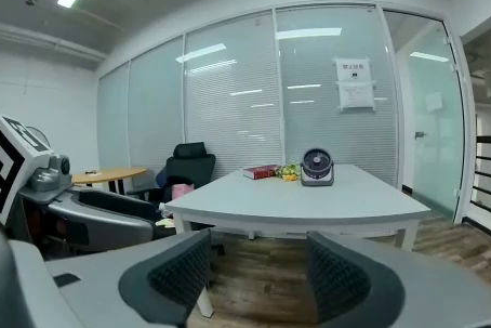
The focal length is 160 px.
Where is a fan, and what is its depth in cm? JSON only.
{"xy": [317, 167], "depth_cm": 79.8}
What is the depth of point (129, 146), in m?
2.076
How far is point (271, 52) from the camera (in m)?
1.461
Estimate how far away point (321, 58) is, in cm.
135.0
